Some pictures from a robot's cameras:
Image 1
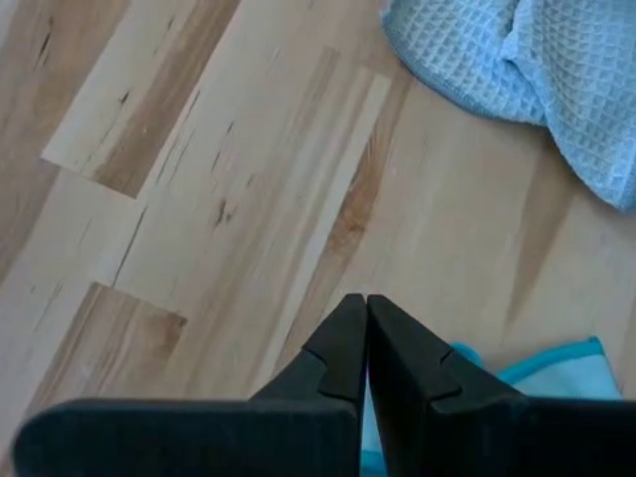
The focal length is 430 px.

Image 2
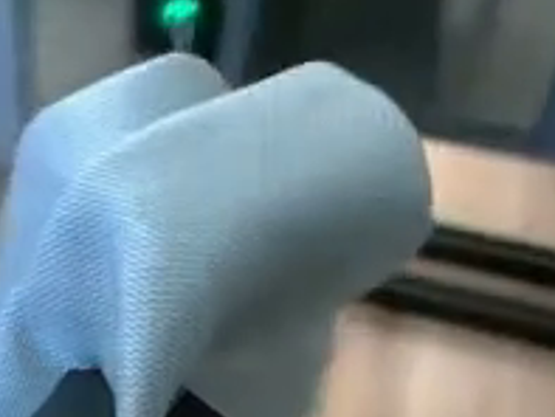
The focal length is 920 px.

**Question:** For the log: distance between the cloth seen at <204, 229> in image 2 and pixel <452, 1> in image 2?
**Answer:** 2548 mm.

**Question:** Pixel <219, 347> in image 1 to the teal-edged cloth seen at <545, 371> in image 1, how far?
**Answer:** 159 mm.

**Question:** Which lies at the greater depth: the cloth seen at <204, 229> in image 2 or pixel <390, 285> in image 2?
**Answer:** Pixel <390, 285> in image 2.

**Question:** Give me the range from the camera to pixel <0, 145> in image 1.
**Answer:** 191 mm.

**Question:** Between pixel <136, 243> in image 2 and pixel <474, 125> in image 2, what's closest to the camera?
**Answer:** Pixel <136, 243> in image 2.

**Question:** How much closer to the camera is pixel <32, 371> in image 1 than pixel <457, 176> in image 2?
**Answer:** 541 mm.

